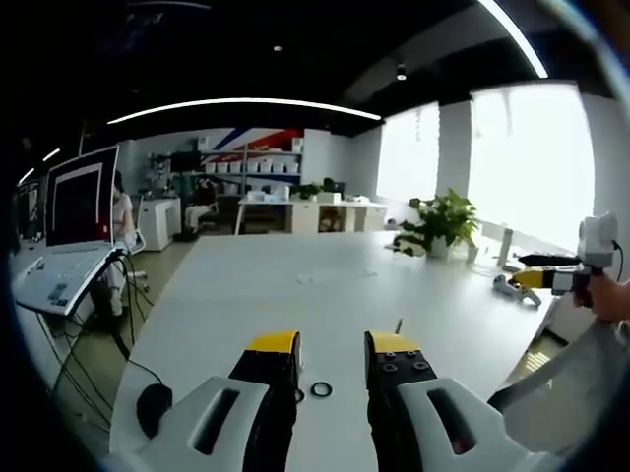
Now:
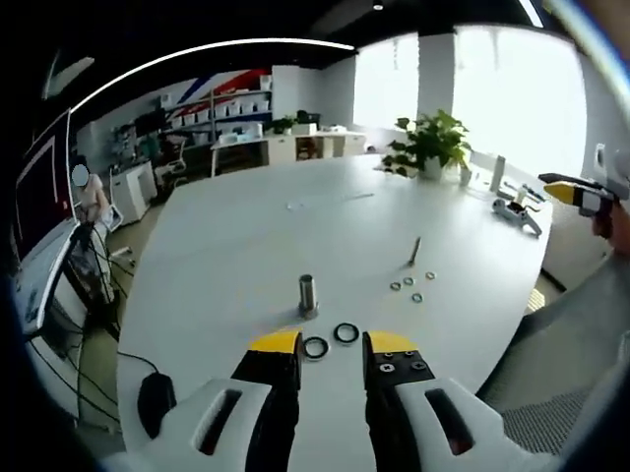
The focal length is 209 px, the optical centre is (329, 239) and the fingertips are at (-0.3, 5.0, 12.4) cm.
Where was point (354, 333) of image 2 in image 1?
[328, 390]
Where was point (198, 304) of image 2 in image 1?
[207, 344]
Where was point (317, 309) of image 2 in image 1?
[302, 367]
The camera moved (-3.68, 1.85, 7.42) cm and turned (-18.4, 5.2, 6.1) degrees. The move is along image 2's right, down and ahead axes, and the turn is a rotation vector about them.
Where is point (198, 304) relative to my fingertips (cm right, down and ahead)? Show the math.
In image 1: (207, 344)
Lens distortion: too large to triangulate
Depth: about 28.1 cm
Right of the camera: about -21.5 cm
Down from the camera: about 10.6 cm
From the fingertips = (right, down, depth) - fingertips = (-21.5, 10.6, 28.1) - (-0.3, 5.0, 12.4) = (-21.2, 5.6, 15.7) cm
Between the fingers? no
